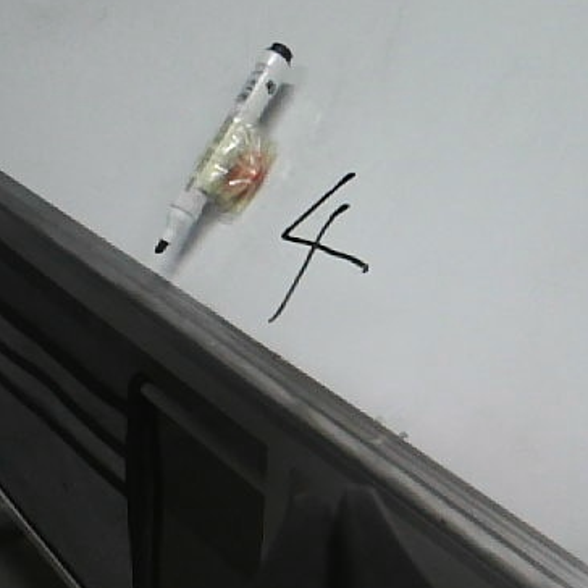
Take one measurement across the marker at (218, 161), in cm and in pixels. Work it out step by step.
Actual size: about 12.3 cm
Endpoints: (172, 239), (287, 47)
Size in the image = sqrt((287 - 172)^2 + (239 - 47)^2) = 224 px
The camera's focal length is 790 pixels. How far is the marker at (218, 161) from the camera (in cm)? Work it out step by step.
Distance from the camera = focal length * actual size / size in the image = 790 * 12.3 / 224 = 43.4 cm
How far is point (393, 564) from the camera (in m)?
0.090
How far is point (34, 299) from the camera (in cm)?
62.6
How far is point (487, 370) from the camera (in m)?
0.322
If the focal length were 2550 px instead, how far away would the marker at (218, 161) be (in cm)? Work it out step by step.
Distance from the camera = focal length * actual size / size in the image = 2550 * 12.3 / 224 = 140.0 cm
